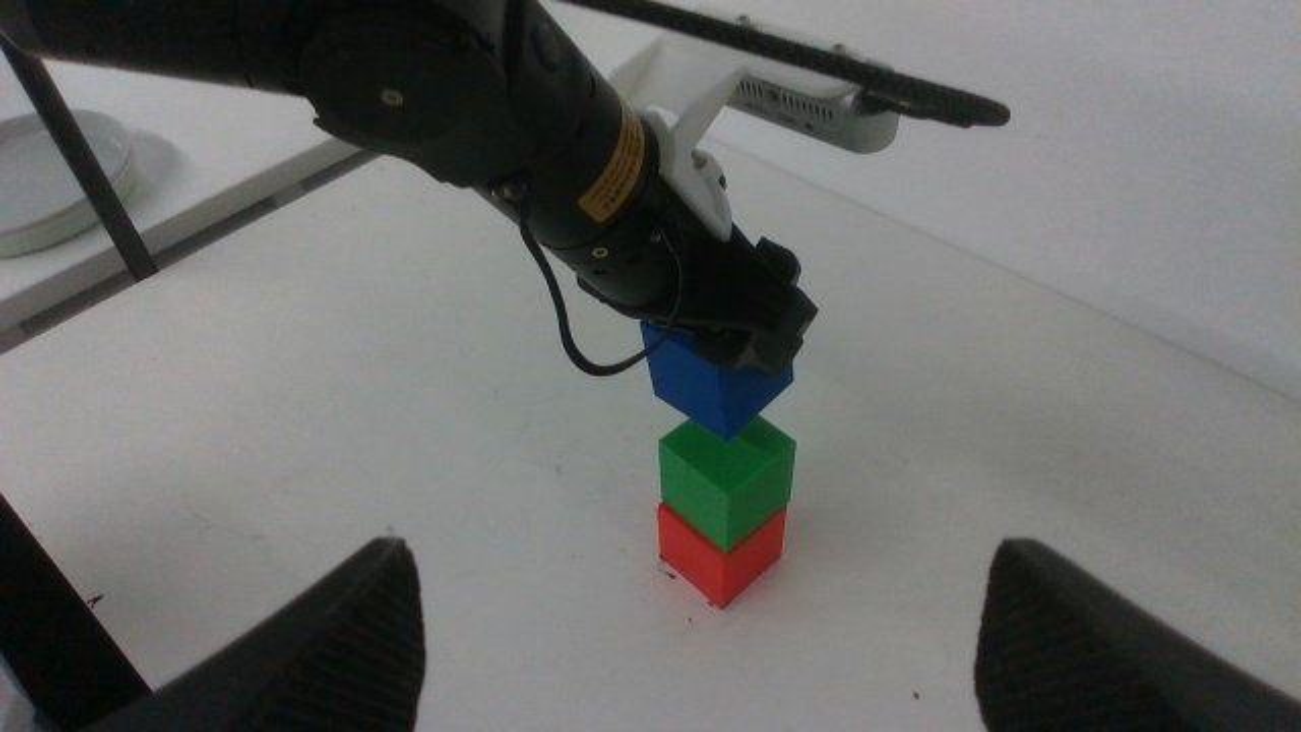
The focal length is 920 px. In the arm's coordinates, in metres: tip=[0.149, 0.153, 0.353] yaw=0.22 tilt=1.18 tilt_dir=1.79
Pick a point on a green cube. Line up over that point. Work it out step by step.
Green cube: pixel (724, 476)
Going straight down, the gripper lands: below the image
Gap right in the image ≈ 0.027 m
Gap up in the image ≈ 0.223 m
Image right, in the arm's axes = (cos(yaw), sin(yaw)) = (cos(0.22), sin(0.22)) = (0.976, 0.218)
Image up, in the arm's axes = (-sin(yaw), cos(yaw)) = (-0.218, 0.976)
Move = gap right × image right + gap up × image up = 0.027 × (0.976, 0.218) + 0.223 × (-0.218, 0.976) = (-0.022, 0.224) m
Goal = tip + move = (0.149, 0.153) + (-0.022, 0.224) = (0.127, 0.377) m
Length of the move = √((-0.022)² + 0.224²) = 0.225 m
Lined up before moving (within 0.02 m)? 0.225 ≥ 0.02, so no
